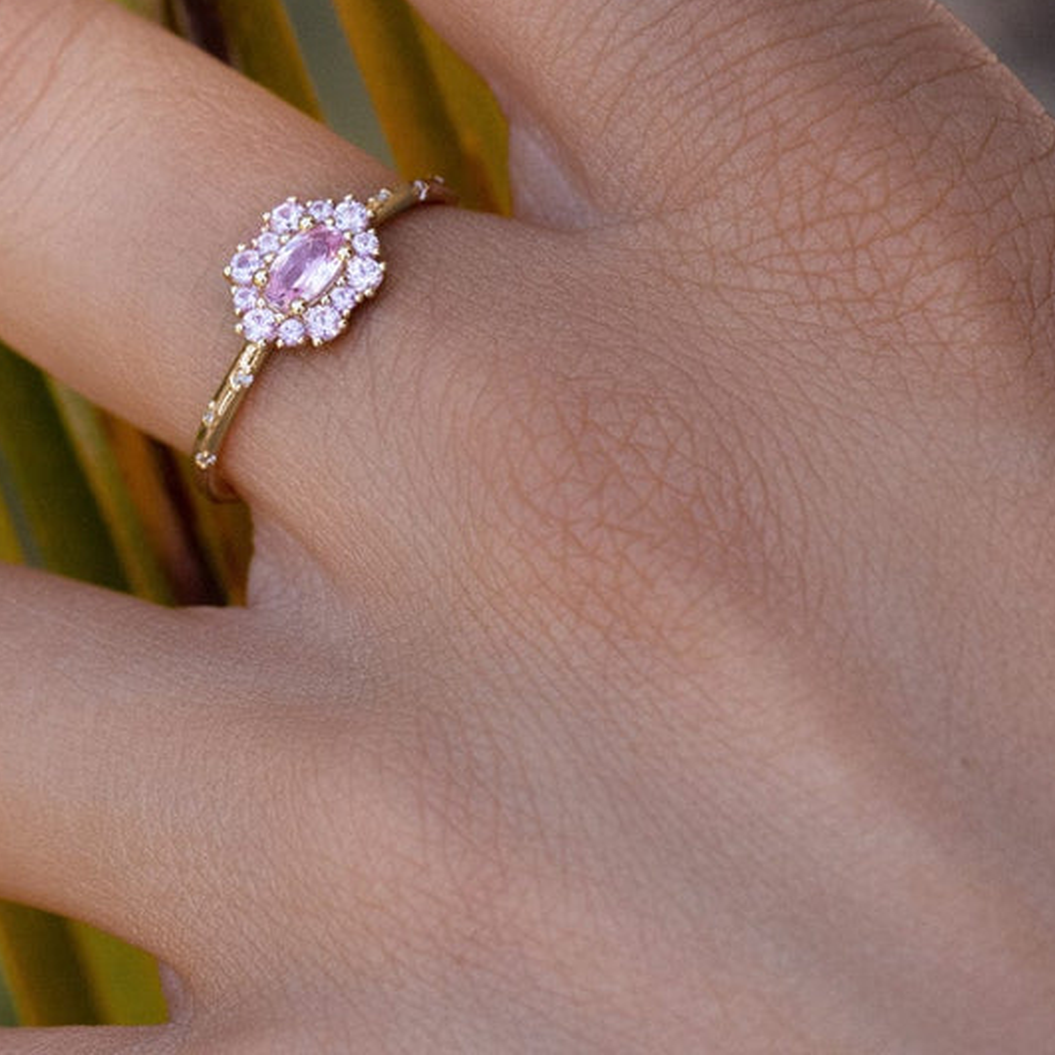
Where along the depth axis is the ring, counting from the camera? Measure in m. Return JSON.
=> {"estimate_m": 0.137}
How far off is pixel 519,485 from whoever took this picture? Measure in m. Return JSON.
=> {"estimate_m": 0.137}
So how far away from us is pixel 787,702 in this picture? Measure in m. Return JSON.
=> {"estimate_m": 0.134}
